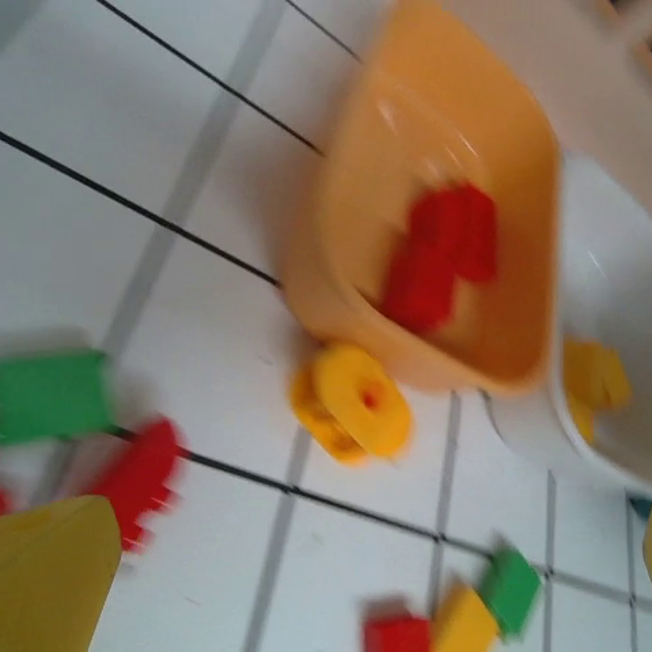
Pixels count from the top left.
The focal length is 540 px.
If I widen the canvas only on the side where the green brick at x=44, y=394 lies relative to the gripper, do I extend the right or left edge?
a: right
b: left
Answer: b: left
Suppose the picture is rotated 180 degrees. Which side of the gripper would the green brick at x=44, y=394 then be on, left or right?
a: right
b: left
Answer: a: right
